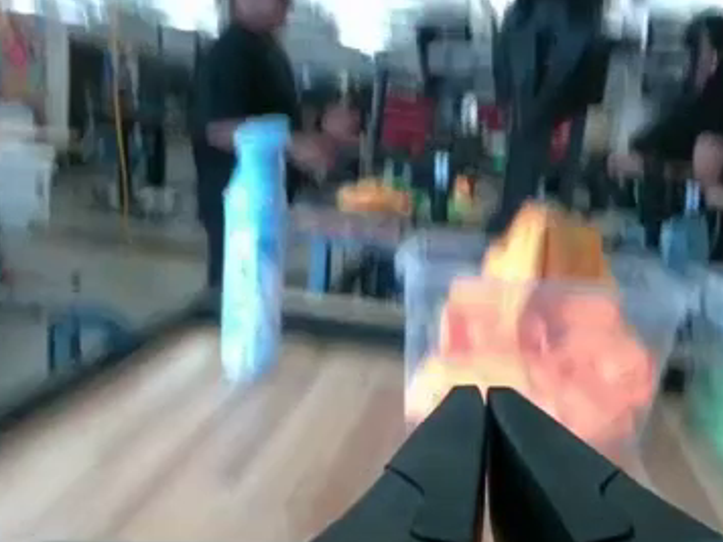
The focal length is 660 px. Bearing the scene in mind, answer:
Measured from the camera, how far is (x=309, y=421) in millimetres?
581

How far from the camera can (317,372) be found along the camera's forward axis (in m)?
0.700

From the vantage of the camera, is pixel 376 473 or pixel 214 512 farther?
pixel 376 473

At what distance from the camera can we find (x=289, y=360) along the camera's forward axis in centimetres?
72.7

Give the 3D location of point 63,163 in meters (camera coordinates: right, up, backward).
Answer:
(-2.045, 0.738, -4.826)

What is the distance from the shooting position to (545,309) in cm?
52.4

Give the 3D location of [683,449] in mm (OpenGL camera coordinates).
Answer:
(296, -165, -570)

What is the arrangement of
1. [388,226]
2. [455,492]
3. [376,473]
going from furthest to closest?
1. [388,226]
2. [376,473]
3. [455,492]

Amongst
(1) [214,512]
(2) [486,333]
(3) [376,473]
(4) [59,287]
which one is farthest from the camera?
(4) [59,287]

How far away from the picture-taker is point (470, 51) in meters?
0.446

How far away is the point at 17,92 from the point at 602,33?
173.23 inches

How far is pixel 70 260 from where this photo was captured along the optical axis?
181.38 inches

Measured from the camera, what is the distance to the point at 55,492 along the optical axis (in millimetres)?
447

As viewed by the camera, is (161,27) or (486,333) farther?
(161,27)

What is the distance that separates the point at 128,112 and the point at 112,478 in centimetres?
451.2

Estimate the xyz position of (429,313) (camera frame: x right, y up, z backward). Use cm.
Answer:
(5.8, -3.6, -54.6)

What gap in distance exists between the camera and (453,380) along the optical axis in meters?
0.564

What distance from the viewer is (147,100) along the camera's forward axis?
4.561 metres

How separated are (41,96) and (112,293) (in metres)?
1.369

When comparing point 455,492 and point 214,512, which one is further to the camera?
point 214,512

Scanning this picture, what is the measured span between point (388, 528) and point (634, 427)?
1.822 feet

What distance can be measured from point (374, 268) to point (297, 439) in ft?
5.063

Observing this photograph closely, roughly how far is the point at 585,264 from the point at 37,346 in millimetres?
3142
